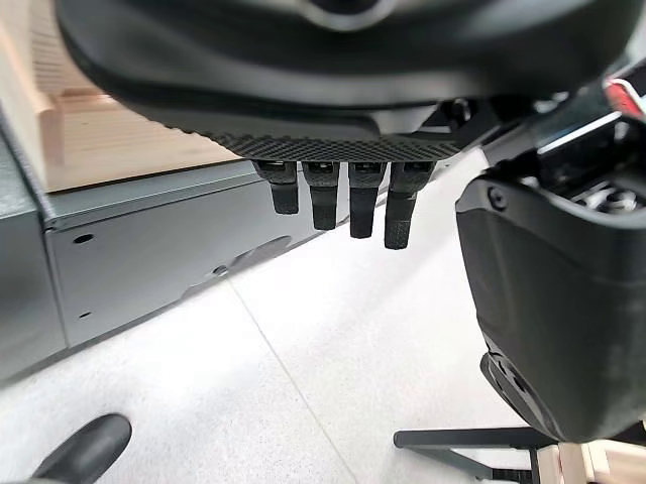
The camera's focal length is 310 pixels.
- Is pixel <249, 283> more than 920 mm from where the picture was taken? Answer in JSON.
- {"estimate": false}
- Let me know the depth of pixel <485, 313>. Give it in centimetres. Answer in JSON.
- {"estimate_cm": 8.7}
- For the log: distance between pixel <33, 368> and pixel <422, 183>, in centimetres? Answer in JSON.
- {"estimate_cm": 61.4}
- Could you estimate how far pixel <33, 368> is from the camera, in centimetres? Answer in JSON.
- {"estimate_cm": 44.3}
